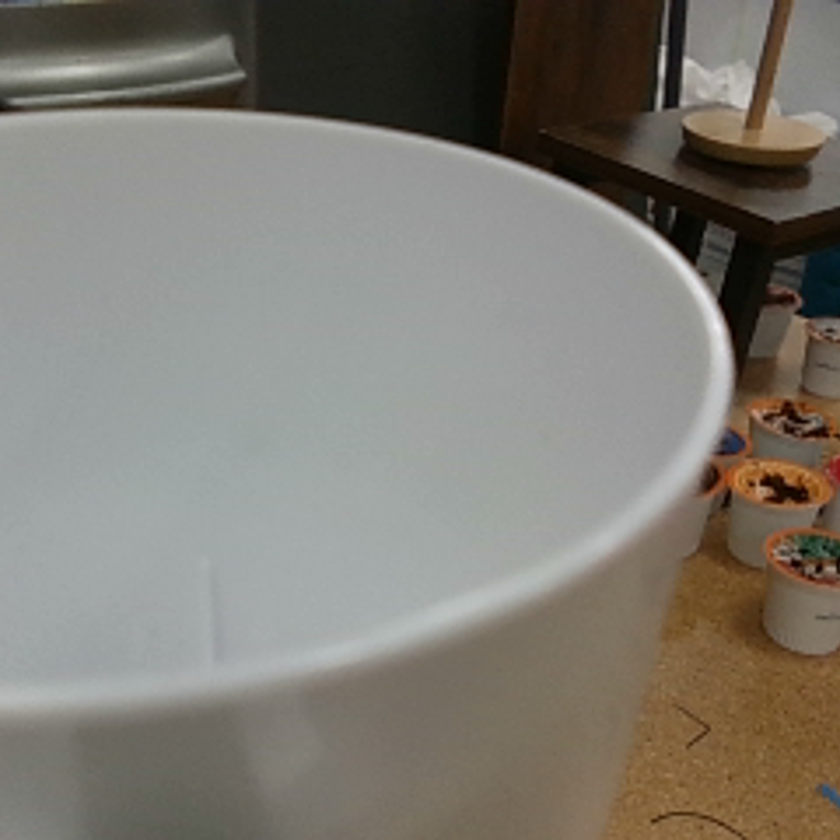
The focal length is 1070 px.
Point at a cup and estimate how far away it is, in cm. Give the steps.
Position in the image: (813, 565)
Opposite edges: (810, 530), (810, 652)
Size in pixels = 652 − 530 = 122 px
Real size ≈ 5.8 cm
Depth = focal length × real size / size in pixels = 1070 × 5.8 / 122 = 50.9 cm
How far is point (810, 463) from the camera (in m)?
0.598
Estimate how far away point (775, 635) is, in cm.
50.1
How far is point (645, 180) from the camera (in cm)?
64.9
